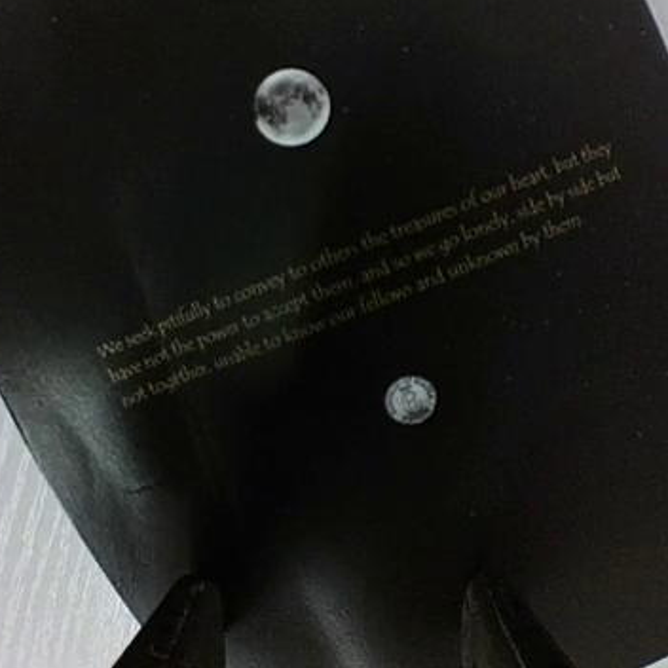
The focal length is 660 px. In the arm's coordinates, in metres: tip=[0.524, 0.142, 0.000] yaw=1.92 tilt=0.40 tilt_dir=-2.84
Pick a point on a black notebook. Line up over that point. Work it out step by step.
Black notebook: at (329, 255)
Where the gripper would land: (367, 600)
Error right in the image ≈ -0.005 m
Error up in the image ≈ 0.054 m
Image right, in the arm's axes = (cos(yaw), sin(yaw)) = (cos(1.92), sin(1.92)) = (-0.342, 0.940)
Image up, in the arm's axes = (-sin(yaw), cos(yaw)) = (-0.940, -0.342)
Move = error right × image right + error up × image up = -0.005 × (-0.342, 0.940) + 0.054 × (-0.940, -0.342) = (-0.049, -0.023) m
Target = tip + move = (0.524, 0.142) + (-0.049, -0.023) = (0.475, 0.119) m
Distance to move = √((-0.049)² + (-0.023)²) = 0.054 m
Lined up before the move (within 0.02 m)? 0.054 ≥ 0.02, so no
